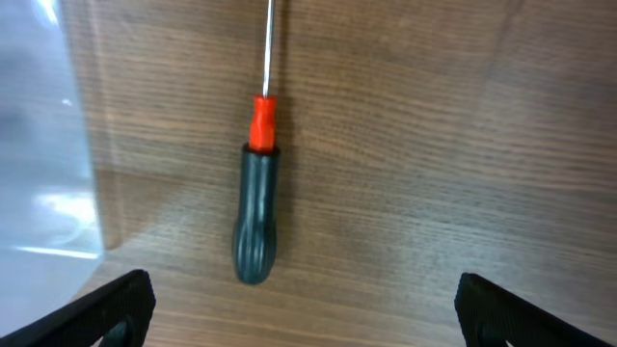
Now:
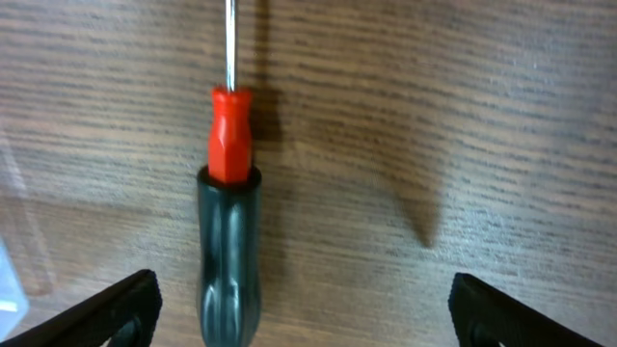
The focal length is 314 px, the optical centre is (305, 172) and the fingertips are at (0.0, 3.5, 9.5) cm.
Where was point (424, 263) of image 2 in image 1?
[388, 215]
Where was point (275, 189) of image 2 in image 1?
[287, 162]
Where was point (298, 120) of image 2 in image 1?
[303, 115]
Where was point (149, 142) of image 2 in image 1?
[208, 130]
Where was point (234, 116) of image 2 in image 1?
[267, 111]
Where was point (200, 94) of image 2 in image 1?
[244, 100]
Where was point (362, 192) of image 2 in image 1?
[344, 163]
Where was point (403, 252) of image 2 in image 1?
[373, 206]
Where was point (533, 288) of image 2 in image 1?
[462, 233]
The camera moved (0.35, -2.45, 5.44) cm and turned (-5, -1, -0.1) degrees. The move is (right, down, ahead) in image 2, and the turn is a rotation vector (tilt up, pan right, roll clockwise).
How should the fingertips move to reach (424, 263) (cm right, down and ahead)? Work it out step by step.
Same point in image 1: (388, 215)
Lens distortion: small
Corrected for the turn = (388, 215) rotated by (5, 1, 0.1) degrees = (393, 188)
Disparity in y = 188 - 263 = -75 px
Pixels from centre = 188 - 172 = 16 px
Depth = (focal length * move down - pixels from centre * move ahead) / disparity = (314 * (-2.45) - 16 * 5.44) / (-75) = (-769.3 - 87.04) / (-75) = -856.34 / (-75) = 11.4 cm
Right of the camera = (x - centre x) * depth / focal length = (424 - 305) * 11.4 / 314 = 4.3 cm
Down from the camera = (y - centre y) * depth / focal length = (263 - 172) * 11.4 / 314 = 3.3 cm
From the fingertips = (right, down, depth) - fingertips = (4.3, 3.3, 11.4) - (0.0, 3.5, 9.5) = (4.3, -0.2, 1.9) cm
If I closed now, would that point be between the fingertips? no
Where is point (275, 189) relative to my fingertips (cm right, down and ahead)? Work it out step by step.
Same point in image 1: (287, 162)
Lens distortion: small
Corrected for the turn = (287, 162) rotated by (5, 1, 0.1) degrees = (292, 134)
Disparity in y = 134 - 189 = -55 px
Pixels from centre = 134 - 172 = -38 px
Depth = (focal length * move down - pixels from centre * move ahead) / disparity = (314 * (-2.45) - (-38) * 5.44) / (-55) = (-769.3 - (-206.72)) / (-55) = -562.58 / (-55) = 10.2 cm
Right of the camera = (x - centre x) * depth / focal length = (275 - 305) * 10.2 / 314 = -1.0 cm
Down from the camera = (y - centre y) * depth / focal length = (189 - 172) * 10.2 / 314 = 0.6 cm
From the fingertips = (right, down, depth) - fingertips = (-1.0, 0.6, 10.2) - (0.0, 3.5, 9.5) = (-1.0, -2.9, 0.7) cm
If I closed now, would that point be between the fingertips? no
